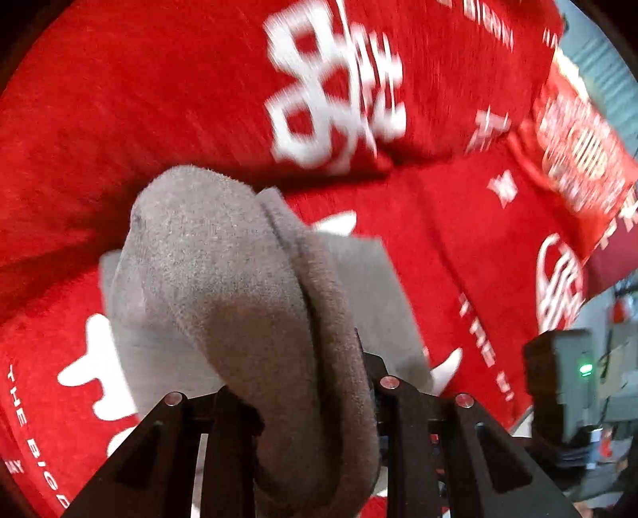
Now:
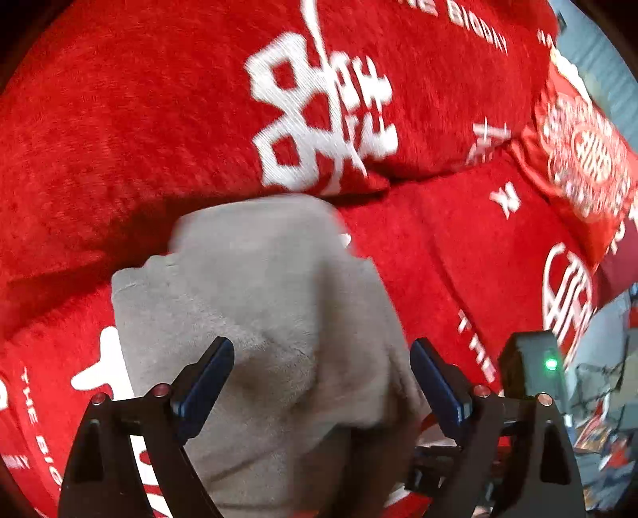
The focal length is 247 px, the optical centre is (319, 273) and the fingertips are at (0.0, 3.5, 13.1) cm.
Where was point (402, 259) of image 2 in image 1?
[404, 241]
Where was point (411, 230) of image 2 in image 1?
[412, 213]
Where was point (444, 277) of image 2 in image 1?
[444, 260]
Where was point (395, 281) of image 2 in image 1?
[399, 262]
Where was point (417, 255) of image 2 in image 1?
[418, 237]
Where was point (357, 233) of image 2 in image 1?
[362, 213]
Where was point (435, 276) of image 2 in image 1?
[436, 258]
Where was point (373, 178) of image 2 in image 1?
[381, 158]
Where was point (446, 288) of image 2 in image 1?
[446, 271]
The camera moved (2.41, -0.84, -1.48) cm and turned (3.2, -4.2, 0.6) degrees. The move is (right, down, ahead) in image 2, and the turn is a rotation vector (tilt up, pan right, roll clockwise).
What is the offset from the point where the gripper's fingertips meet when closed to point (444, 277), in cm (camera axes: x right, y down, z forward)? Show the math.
Same point in image 1: (444, 260)
Lens distortion: too large to triangulate
Depth ≈ 32.7 cm
Right of the camera ≈ 18.1 cm
Down from the camera ≈ 0.6 cm
Offset = (right, down, depth) - fingertips = (18.1, 0.6, 32.7) - (0.0, 3.5, 13.1) = (18.1, -2.9, 19.6) cm
Would the fingertips close on that exact spot? no
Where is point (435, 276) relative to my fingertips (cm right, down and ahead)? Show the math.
Same point in image 1: (436, 258)
Lens distortion: small
Corrected for the turn = (436, 258) rotated by (-3.2, 4.2, -0.6) degrees = (459, 270)
Shift in x = 459 - 435 = 24 px
Pixels from centre = 459 - 319 = 140 px
Depth = (focal length × move right - pixels from centre × move ahead) / shift = (247 × 2.41 - 140 × (-1.48)) / 24 = (595.27 - (-207.2)) / 24 = 802.47 / 24 = 33.4 cm
Right of the camera ≈ 16.9 cm
Down from the camera ≈ 0.4 cm
Offset = (right, down, depth) - fingertips = (16.9, 0.4, 33.4) - (0.0, 3.5, 13.1) = (16.9, -3.1, 20.3) cm
Would the fingertips close on that exact spot? no
